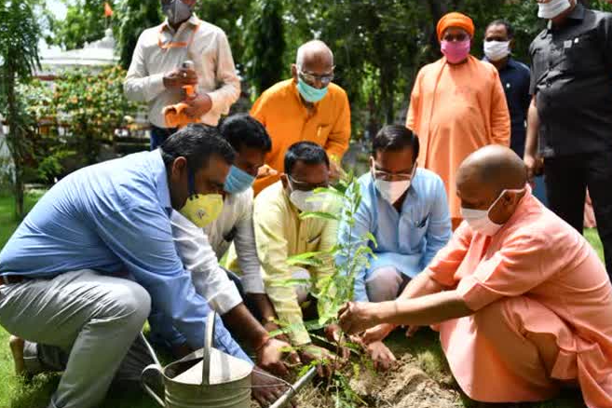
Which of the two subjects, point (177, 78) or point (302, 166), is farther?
point (177, 78)

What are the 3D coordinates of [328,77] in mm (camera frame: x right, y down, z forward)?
(169, -949, 5127)

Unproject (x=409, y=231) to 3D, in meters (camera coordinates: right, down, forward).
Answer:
(0.67, 0.18, 4.41)

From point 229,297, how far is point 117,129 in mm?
13115

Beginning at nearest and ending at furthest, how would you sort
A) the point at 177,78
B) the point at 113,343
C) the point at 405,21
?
the point at 113,343 < the point at 177,78 < the point at 405,21

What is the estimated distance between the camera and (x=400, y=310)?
3054 mm

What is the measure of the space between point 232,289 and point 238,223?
721 millimetres

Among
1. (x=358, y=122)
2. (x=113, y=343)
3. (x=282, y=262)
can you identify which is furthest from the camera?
(x=358, y=122)

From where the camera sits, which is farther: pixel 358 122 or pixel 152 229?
pixel 358 122

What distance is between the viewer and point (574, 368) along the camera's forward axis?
3.04 m

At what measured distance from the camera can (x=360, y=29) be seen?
18.8 m

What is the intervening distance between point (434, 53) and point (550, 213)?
11583 mm

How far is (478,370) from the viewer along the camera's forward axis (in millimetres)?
3157

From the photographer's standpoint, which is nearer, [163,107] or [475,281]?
[475,281]

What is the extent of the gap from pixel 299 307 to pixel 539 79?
96.4 inches

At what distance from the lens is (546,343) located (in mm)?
2996

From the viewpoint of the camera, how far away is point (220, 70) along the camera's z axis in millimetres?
5146

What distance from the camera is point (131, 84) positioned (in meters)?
5.01

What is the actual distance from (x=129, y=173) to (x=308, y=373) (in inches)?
47.6

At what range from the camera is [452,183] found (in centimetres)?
552

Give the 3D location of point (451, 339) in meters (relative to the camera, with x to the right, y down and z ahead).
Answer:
(0.74, 0.69, 3.46)

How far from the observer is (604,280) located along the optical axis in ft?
10.2

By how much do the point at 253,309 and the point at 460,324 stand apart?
1307 mm
